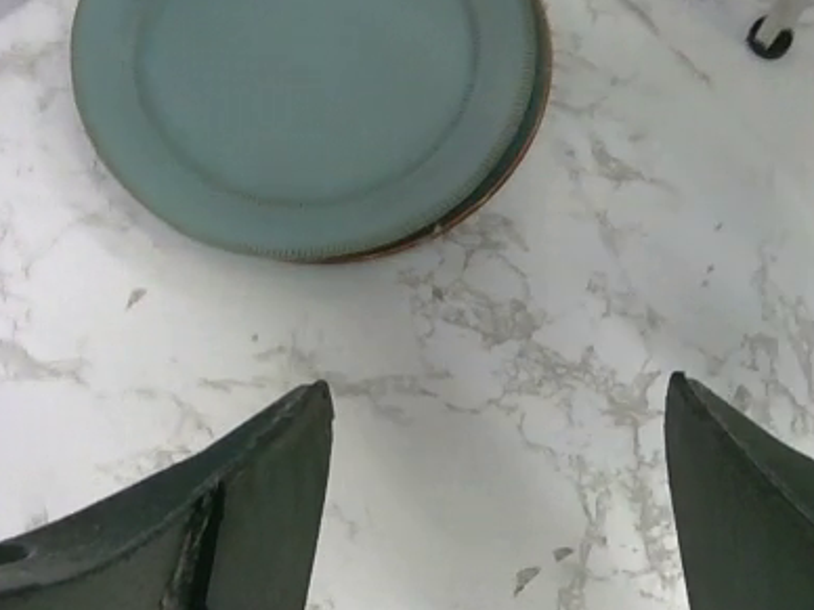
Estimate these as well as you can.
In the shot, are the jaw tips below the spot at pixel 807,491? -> no
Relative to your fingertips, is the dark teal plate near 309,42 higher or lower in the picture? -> higher
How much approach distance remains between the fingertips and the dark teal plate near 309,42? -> 10.9 inches
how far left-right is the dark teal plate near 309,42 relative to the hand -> left by 3.7 inches
